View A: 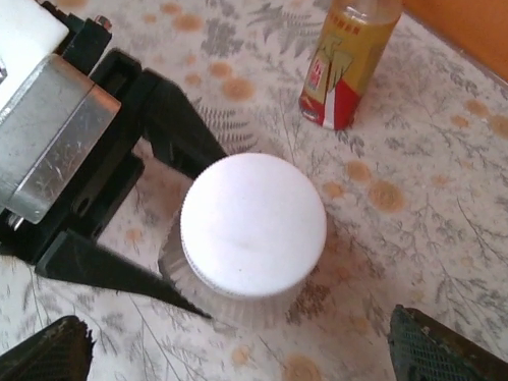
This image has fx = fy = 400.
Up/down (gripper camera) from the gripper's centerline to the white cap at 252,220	up
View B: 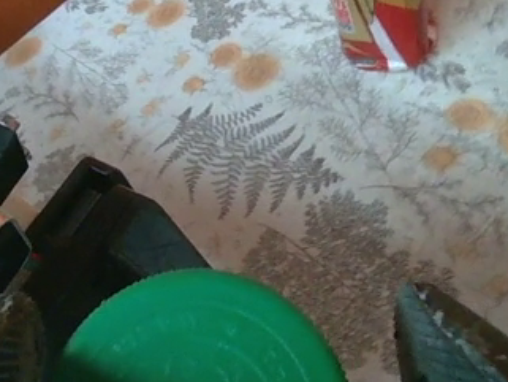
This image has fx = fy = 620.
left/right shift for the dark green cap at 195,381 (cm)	left by 0.3
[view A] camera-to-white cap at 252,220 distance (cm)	10.3
